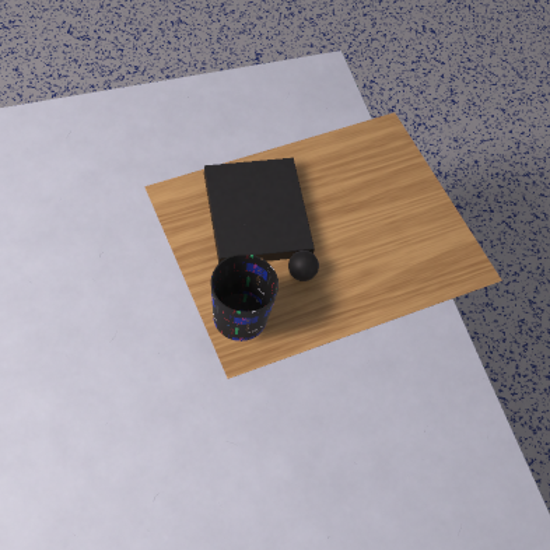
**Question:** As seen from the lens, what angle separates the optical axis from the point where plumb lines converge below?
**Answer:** 31 deg.

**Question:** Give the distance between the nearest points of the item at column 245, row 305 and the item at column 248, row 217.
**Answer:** 0.044 m.

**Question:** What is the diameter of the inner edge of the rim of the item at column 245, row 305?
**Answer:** 0.082 m.

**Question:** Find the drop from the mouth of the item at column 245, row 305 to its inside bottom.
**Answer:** 0.092 m.

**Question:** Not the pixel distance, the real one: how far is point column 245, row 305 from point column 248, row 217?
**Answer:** 0.134 m.

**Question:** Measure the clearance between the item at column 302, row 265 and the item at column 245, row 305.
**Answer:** 0.053 m.

